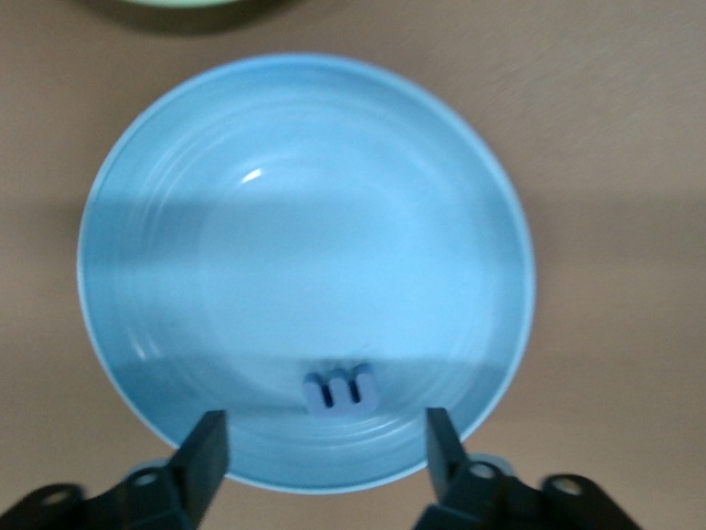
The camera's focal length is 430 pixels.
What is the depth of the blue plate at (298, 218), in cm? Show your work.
True span: about 20.5 cm
Edges: (104, 161), (508, 382)
Span in the image = sqrt((508 - 104)^2 + (382 - 161)^2) = 460 px
Depth = focal length * true span / span in the image = 430 * 20.5 / 460 = 19.2 cm
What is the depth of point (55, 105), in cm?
20.4
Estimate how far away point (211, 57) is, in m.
0.190
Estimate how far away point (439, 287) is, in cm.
20.4
